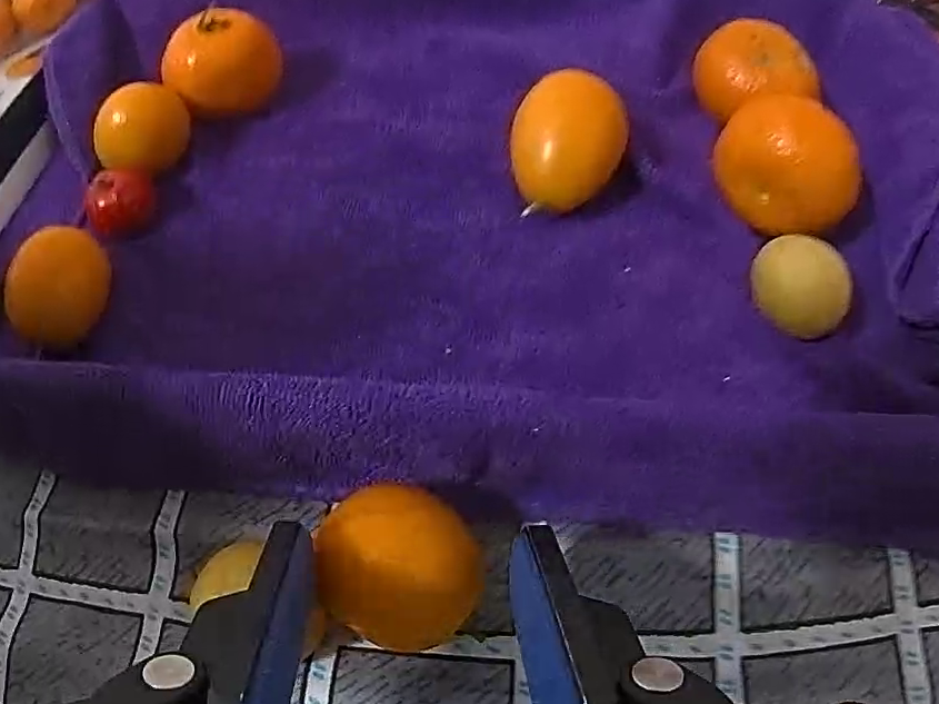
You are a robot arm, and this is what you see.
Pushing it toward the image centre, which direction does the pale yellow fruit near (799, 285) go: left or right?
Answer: left
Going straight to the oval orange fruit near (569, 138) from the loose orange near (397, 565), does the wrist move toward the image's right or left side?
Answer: right
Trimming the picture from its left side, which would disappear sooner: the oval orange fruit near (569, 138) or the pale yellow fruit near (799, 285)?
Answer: the oval orange fruit
